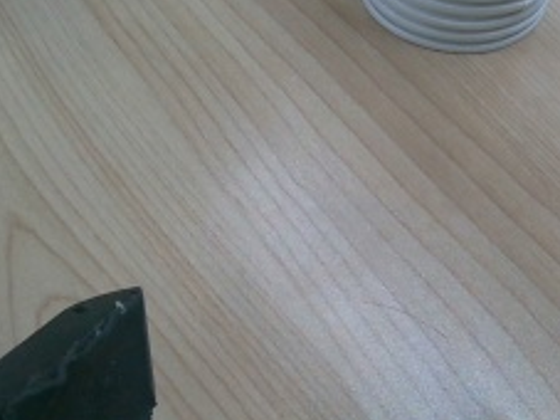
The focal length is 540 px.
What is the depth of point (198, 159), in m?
0.167
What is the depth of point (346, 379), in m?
0.137
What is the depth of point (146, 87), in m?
0.180
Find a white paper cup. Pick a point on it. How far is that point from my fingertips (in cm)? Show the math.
Where the fingertips would meet: pixel (391, 307), depth ≈ 11.2 cm
White paper cup: pixel (452, 16), depth ≈ 18.0 cm
Ahead = object depth − fingertip depth = 18.0 − 11.2 = 6.8 cm
Right of the fingertips ≈ 2.6 cm
Down from the fingertips ≈ -9.4 cm
Distance = √(ahead² + right² + down²) = √(6.8² + 2.6² + (-9.4)²) = 11.9 cm
